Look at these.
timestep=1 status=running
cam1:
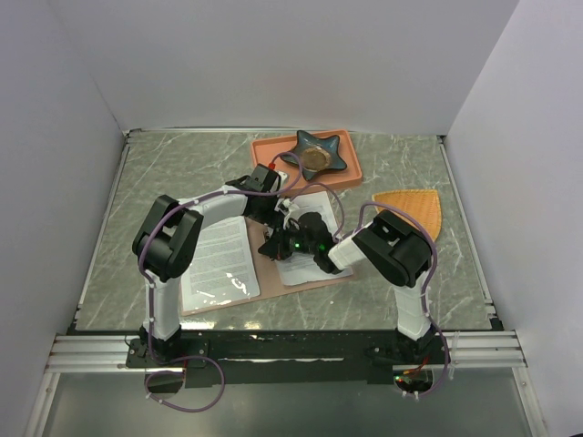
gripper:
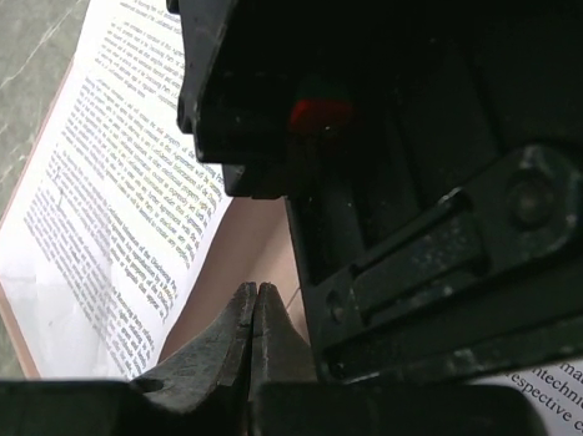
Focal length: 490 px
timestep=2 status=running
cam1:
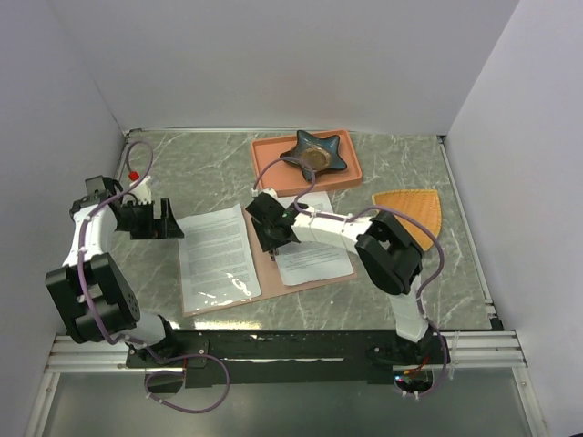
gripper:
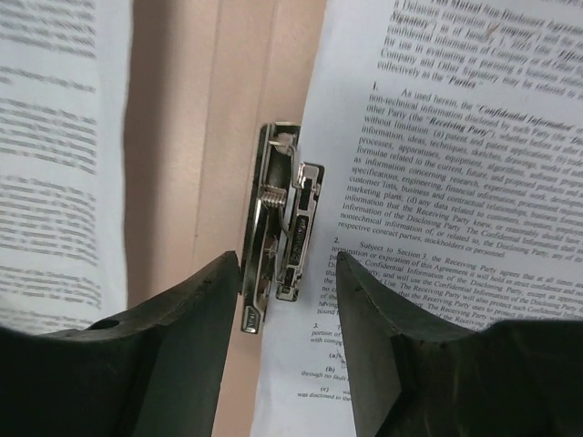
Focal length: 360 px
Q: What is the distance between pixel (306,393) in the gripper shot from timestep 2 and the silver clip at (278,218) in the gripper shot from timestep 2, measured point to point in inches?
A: 4.1 inches
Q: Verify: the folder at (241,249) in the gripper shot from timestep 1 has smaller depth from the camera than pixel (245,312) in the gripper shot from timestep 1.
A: No
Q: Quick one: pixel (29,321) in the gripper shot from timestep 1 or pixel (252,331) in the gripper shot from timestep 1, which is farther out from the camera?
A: Pixel (29,321) in the gripper shot from timestep 1
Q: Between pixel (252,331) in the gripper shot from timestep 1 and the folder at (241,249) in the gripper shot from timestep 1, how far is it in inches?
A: 3.1 inches
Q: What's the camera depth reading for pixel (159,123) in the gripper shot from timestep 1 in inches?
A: 9.0 inches
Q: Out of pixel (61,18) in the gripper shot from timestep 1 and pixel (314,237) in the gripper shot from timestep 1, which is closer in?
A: Pixel (314,237) in the gripper shot from timestep 1
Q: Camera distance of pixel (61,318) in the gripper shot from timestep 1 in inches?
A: 9.8 inches
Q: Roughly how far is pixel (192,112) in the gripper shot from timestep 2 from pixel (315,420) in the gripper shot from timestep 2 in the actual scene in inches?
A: 7.0 inches
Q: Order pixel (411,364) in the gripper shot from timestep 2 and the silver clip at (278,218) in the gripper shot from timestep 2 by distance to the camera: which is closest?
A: Pixel (411,364) in the gripper shot from timestep 2
